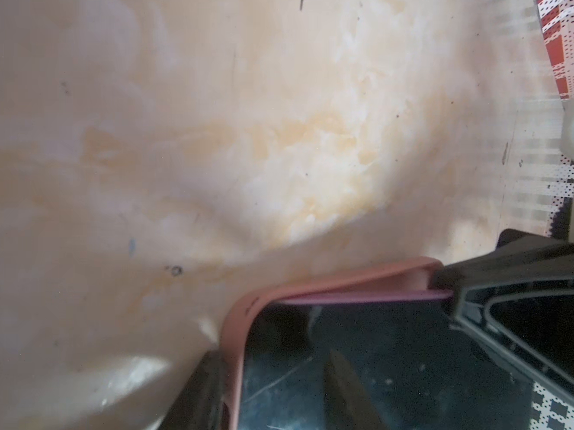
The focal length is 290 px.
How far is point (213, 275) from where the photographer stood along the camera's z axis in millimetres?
93

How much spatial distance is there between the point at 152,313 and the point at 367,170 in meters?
0.11

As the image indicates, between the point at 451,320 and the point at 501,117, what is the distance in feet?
0.77

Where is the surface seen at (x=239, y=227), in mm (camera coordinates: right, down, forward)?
(-16, 4, 97)

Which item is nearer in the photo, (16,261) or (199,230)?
(16,261)

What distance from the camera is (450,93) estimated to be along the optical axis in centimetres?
19.5

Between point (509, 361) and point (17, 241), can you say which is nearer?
point (17, 241)

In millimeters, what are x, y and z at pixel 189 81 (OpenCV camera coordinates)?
(-27, -34, 78)

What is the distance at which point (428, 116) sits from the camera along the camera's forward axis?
17.8 cm

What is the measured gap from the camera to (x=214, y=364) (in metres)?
0.09

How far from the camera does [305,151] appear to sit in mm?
112

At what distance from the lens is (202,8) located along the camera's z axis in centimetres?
7.7

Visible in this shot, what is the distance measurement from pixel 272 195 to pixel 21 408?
83 millimetres

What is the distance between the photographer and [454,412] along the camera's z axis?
0.448 feet

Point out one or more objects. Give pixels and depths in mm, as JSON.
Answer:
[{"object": "phone", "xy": [274, 364], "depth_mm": 100}]

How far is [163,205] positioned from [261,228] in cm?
3.5

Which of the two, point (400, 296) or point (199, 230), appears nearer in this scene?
point (199, 230)

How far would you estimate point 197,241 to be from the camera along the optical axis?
8.7cm
